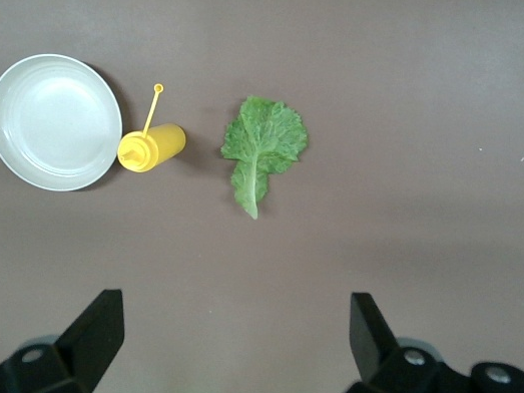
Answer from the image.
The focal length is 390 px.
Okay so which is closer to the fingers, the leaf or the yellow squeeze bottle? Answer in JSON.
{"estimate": "yellow squeeze bottle"}

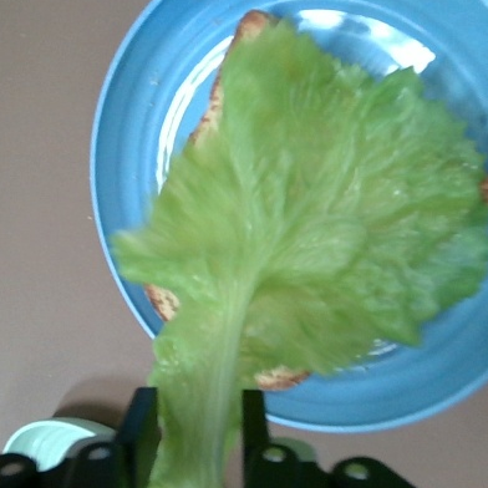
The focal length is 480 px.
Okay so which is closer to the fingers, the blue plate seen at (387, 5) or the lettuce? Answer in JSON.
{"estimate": "lettuce"}

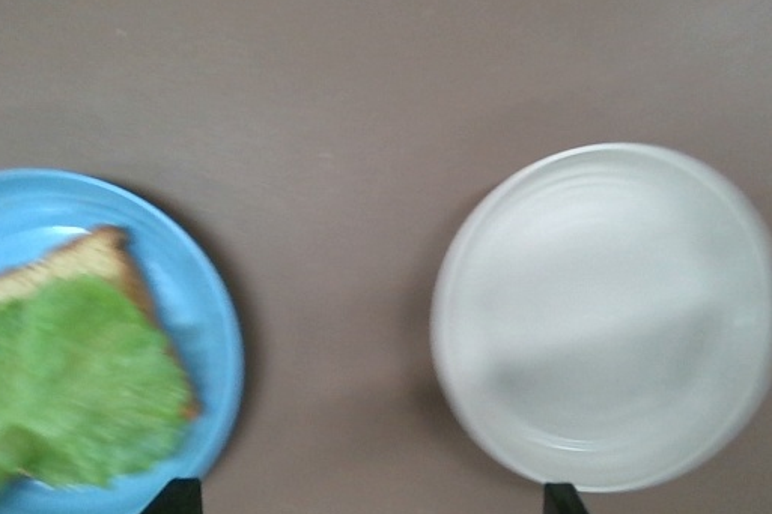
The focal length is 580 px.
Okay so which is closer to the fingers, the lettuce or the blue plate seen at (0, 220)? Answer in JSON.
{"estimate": "lettuce"}

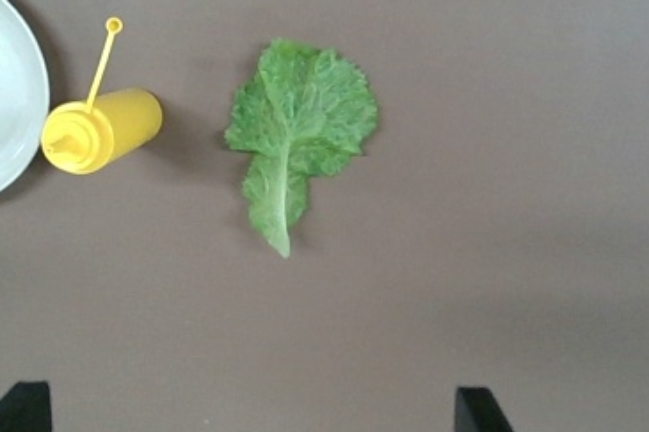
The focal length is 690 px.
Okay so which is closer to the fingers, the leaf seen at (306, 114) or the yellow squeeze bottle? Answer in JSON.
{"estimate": "yellow squeeze bottle"}

